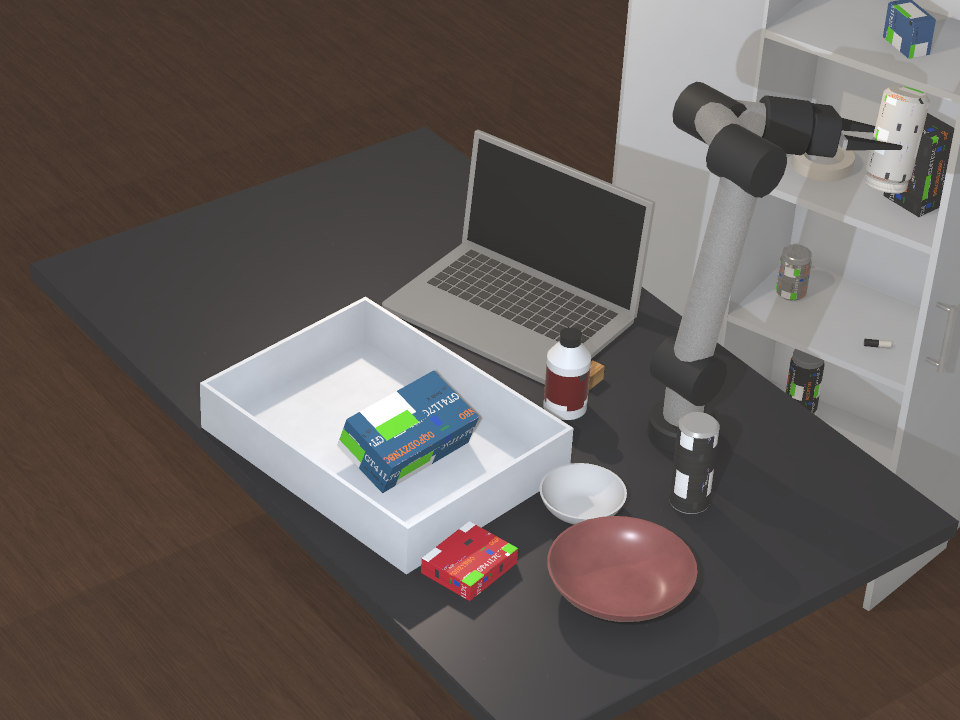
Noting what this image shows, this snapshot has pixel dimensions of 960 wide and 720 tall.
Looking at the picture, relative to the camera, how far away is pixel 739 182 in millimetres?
2925

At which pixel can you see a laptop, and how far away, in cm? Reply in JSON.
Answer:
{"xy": [533, 261], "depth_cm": 342.4}

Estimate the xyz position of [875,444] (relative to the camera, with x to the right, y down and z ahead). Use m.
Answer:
(0.784, 0.168, 4.602)

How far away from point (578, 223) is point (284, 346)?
48.1cm

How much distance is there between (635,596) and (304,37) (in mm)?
3234

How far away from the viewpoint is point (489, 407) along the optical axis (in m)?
3.144

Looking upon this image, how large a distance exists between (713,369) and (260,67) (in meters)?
2.894

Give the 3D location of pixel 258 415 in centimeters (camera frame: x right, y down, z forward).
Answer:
(-30.1, 7.5, 314.8)

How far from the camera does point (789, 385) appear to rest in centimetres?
461.1

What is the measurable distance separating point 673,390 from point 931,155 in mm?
1190

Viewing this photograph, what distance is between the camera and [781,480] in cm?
309.0

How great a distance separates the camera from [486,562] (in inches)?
113.90

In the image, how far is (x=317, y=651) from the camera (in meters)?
4.084

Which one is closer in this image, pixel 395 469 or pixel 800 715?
pixel 395 469

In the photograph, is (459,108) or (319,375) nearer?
(319,375)

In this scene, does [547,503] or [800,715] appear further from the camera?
[800,715]

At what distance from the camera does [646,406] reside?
320.7cm

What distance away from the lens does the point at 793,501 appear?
3.056 metres

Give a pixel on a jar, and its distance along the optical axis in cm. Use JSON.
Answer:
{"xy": [898, 130], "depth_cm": 314.4}
